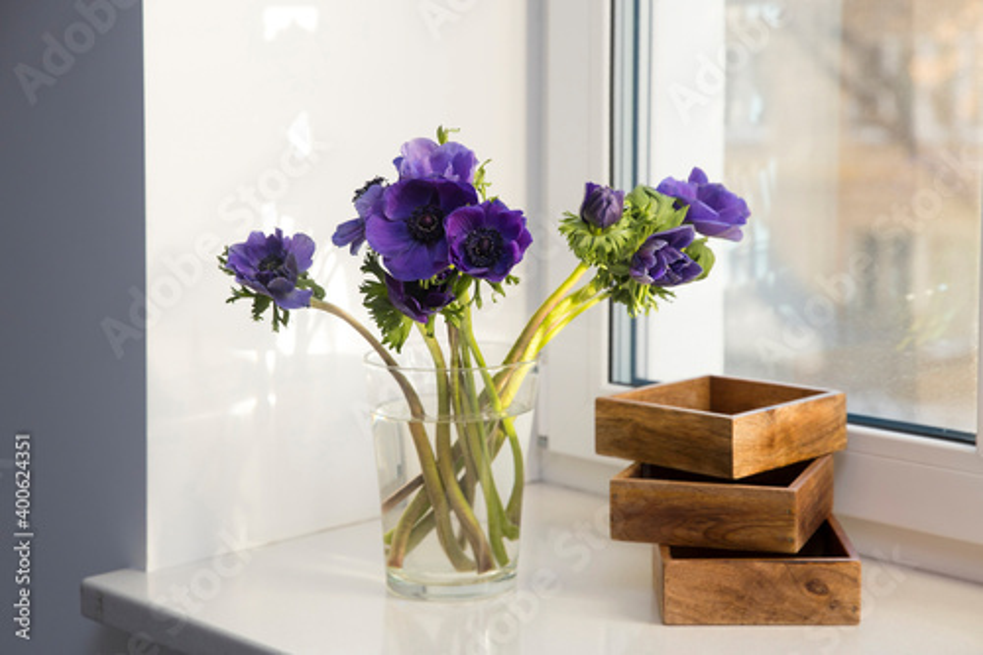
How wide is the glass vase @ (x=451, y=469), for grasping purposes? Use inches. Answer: approx. 3.9 inches
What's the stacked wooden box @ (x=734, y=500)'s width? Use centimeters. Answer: approx. 16.5 centimeters
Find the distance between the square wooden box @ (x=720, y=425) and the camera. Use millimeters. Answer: approx. 1204 millimeters
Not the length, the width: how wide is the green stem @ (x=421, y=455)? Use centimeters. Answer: approx. 0.9 centimeters
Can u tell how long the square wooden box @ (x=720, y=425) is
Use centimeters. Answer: approx. 17.3 centimeters
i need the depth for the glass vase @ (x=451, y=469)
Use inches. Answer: approx. 47.4 inches
